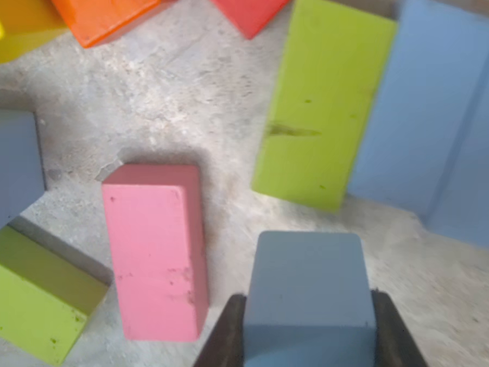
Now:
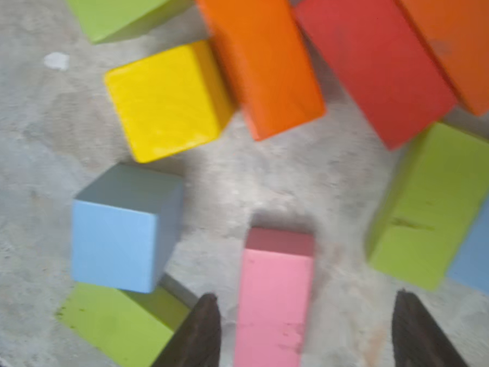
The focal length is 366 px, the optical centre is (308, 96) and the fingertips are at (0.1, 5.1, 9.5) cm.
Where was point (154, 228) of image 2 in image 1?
out of view
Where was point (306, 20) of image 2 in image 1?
out of view
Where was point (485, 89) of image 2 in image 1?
out of view
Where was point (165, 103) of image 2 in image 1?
out of view
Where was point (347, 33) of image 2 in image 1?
out of view
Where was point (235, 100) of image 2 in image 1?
[51, 1]
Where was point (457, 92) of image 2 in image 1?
out of view
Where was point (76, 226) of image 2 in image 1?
out of view
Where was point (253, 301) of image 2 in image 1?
[125, 247]
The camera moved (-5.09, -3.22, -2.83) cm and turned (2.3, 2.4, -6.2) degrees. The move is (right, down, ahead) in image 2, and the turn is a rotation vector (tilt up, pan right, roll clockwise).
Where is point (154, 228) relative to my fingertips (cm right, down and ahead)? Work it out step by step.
In image 1: out of view, so can't triangulate
Depth by eye ≈ 12.7 cm
Right of the camera ≈ -5.3 cm
Down from the camera ≈ 4.3 cm
From the fingertips = (right, down, depth) - fingertips = (-5.3, 4.3, 12.7) - (0.1, 5.1, 9.5) = (-5.4, -0.8, 3.2) cm
Would the fingertips close on that exact spot? no
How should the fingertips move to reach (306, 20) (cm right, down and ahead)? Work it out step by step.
In image 1: out of view, so can't triangulate
Depth by eye ≈ 12.6 cm
Right of the camera = (x - centre x) × depth / focal length = (306 - 308) × 12.6 / 366 = -0.1 cm
Down from the camera = (y - centre y) × depth / focal length = (20 - 96) × 12.6 / 366 = -2.6 cm
From the fingertips = (right, down, depth) - fingertips = (-0.1, -2.6, 12.6) - (0.1, 5.1, 9.5) = (-0.2, -7.7, 3.1) cm
Would the fingertips close on that exact spot? no
